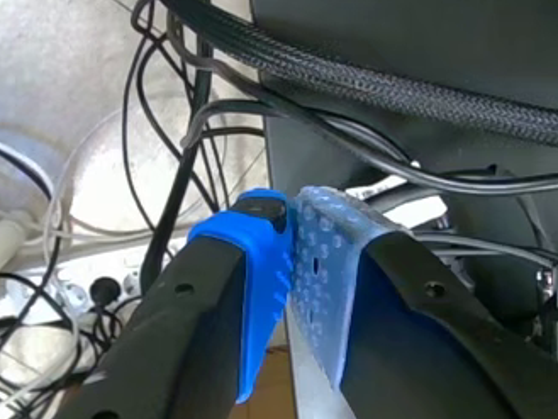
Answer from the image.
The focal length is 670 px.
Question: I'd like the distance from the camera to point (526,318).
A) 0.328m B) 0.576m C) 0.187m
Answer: A

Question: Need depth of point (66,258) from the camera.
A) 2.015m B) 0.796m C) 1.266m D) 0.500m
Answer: B

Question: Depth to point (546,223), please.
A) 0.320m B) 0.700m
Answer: A

